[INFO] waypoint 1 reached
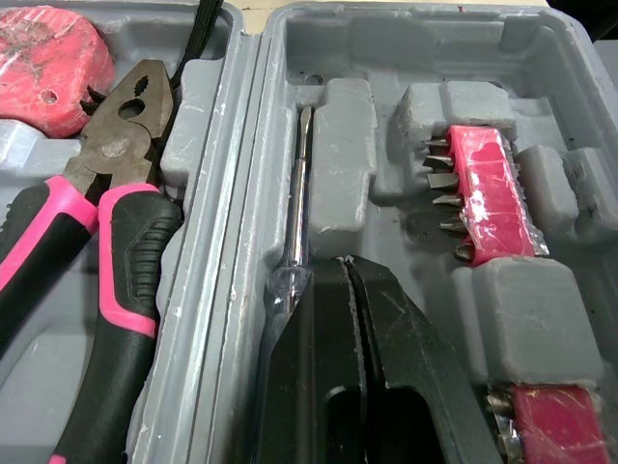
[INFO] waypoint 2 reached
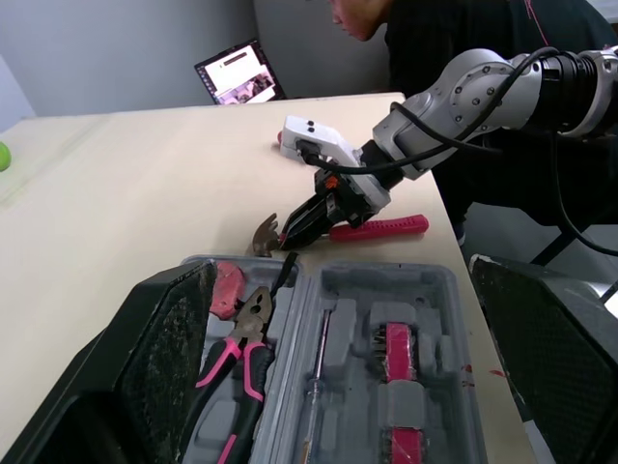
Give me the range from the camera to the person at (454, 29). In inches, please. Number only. 27.7
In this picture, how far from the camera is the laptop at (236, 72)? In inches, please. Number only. 42.9
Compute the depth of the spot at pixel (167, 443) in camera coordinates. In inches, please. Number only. 2.7
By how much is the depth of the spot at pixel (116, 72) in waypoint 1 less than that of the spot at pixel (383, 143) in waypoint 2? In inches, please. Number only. 6.7
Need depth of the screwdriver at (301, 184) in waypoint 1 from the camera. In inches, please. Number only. 4.5
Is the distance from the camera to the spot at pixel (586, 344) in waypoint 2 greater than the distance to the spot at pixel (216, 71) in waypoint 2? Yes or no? No.
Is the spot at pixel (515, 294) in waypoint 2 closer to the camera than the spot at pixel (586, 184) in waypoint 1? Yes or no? Yes.
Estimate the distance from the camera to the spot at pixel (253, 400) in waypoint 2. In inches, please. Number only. 9.5
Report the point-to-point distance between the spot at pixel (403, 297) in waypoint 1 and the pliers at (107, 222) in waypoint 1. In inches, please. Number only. 3.1
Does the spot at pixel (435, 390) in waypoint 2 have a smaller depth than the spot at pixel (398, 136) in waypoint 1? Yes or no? No.
